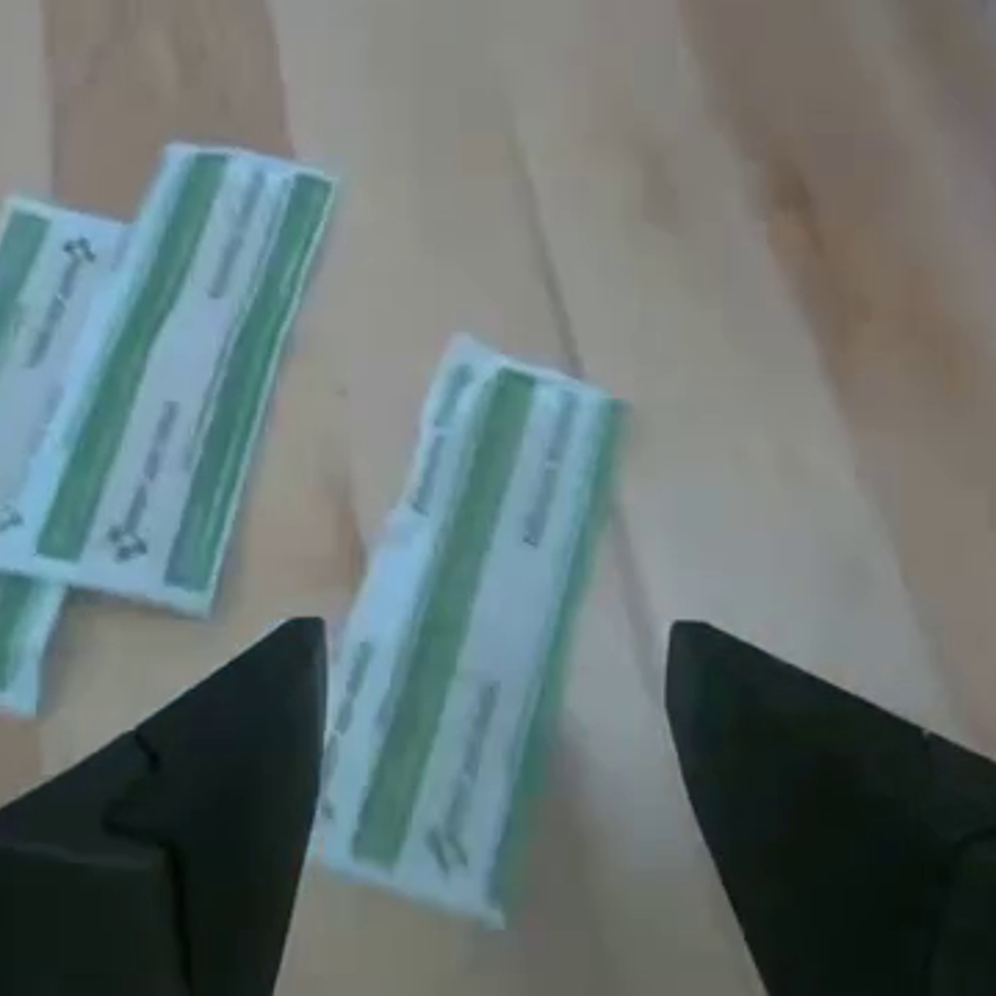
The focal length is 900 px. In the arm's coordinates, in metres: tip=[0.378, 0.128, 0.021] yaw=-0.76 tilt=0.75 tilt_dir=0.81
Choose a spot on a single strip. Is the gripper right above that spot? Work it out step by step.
Single strip: at (466, 623)
Going straight down, the gripper lands at: (481, 699)
Error right in the image ≈ -0.002 m
Error up in the image ≈ 0.012 m
Image right, in the arm's axes = (cos(yaw), sin(yaw)) = (cos(-0.76), sin(-0.76)) = (0.725, -0.689)
Image up, in the arm's axes = (-sin(yaw), cos(yaw)) = (0.689, 0.725)
Move = error right × image right + error up × image up = -0.002 × (0.725, -0.689) + 0.012 × (0.689, 0.725) = (0.007, 0.010) m
Goal = tip + move = (0.378, 0.128) + (0.007, 0.010) = (0.385, 0.138) m
Length of the move = √(0.007² + 0.010²) = 0.012 m
Lined up (within 0.02 m)? 0.012 < 0.02, so yes
